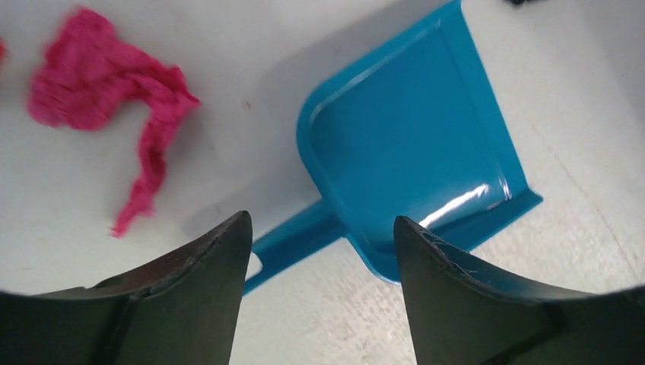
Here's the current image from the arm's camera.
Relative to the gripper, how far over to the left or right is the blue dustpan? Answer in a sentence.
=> The off-center distance of the blue dustpan from the gripper centerline is 4.8 cm right.
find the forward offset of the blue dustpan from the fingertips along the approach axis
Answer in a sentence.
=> Only counting the approach direction, the blue dustpan is forward of the fingertip plane by 4.5 cm.
